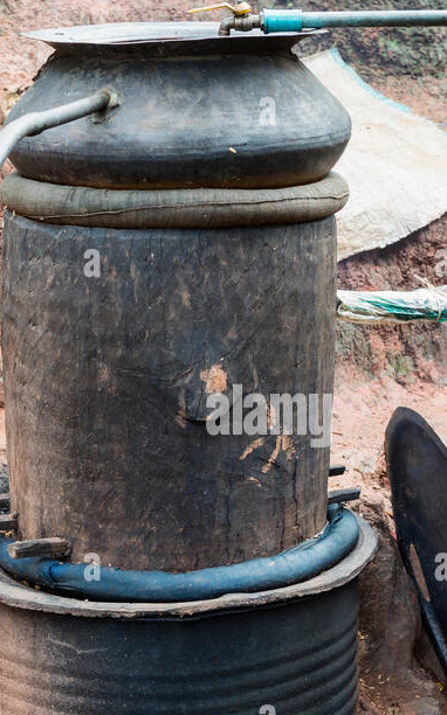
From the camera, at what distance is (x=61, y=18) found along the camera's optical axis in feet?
22.5

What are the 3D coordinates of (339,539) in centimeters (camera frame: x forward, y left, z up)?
(386, -35, -54)

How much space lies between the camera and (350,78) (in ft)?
22.7

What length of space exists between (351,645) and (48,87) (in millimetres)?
1837

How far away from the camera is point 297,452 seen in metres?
3.64

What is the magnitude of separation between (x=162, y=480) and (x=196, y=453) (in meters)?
0.12

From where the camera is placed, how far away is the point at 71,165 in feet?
11.1

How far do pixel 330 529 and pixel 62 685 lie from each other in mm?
943

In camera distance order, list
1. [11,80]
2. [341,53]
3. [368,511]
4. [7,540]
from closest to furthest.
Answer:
1. [7,540]
2. [368,511]
3. [11,80]
4. [341,53]

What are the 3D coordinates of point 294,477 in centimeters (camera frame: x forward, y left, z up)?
(366, -20, -34)

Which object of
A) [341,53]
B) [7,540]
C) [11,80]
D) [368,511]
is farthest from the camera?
[341,53]

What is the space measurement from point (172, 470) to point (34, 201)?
0.79 m

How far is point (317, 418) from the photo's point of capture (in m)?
3.66

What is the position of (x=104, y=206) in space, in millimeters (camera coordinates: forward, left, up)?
(3359, 298, 379)

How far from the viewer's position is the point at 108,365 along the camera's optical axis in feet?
11.2

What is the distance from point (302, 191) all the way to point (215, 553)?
1.01 m

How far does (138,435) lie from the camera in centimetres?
346

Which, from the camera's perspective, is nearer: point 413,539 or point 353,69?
point 413,539

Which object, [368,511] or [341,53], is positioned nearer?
[368,511]

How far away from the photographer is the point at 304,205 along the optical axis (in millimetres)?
3484

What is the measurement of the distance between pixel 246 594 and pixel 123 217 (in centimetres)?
106

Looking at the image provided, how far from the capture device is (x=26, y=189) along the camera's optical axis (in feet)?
11.6

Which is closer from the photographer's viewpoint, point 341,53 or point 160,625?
point 160,625
